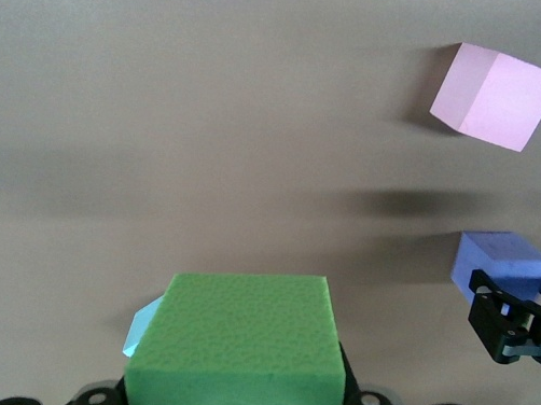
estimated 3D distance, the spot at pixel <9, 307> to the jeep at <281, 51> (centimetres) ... not found
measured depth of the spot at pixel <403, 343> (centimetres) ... 51
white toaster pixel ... not visible
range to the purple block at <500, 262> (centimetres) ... 39
